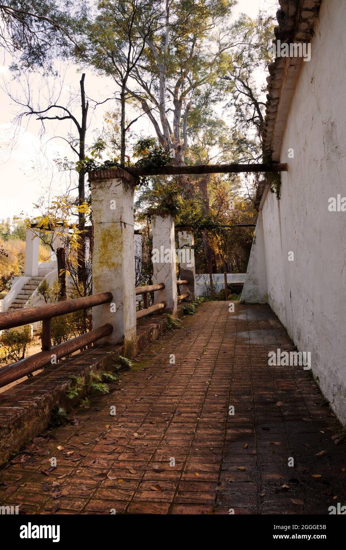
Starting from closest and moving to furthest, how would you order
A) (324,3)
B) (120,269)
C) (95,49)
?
1. (324,3)
2. (120,269)
3. (95,49)

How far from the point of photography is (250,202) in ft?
81.8

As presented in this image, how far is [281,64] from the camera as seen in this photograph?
173 inches

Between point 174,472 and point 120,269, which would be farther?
point 120,269

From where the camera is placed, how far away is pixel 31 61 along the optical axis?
8.28m

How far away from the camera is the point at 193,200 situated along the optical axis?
582 inches

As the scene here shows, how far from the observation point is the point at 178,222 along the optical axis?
12.1 metres

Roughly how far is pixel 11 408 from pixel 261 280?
427 inches

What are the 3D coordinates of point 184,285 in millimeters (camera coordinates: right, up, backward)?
(406, -384, -13859)

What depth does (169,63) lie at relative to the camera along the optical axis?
60.2 feet

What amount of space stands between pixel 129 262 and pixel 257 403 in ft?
9.68

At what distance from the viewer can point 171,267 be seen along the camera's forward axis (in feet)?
31.1

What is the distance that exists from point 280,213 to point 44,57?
6.12 meters

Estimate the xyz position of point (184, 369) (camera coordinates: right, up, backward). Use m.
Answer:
(0.16, -1.31, -5.22)

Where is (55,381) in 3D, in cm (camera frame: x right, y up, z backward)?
(-117, -107, -379)

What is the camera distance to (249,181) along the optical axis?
69.4 ft

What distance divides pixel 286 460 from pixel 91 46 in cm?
1459

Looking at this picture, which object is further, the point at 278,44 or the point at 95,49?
the point at 95,49

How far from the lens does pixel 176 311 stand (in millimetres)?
9859

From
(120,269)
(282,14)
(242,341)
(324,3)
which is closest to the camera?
(324,3)

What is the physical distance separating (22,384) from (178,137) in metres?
18.1

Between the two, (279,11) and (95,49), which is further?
(95,49)

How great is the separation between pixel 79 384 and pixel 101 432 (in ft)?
2.62
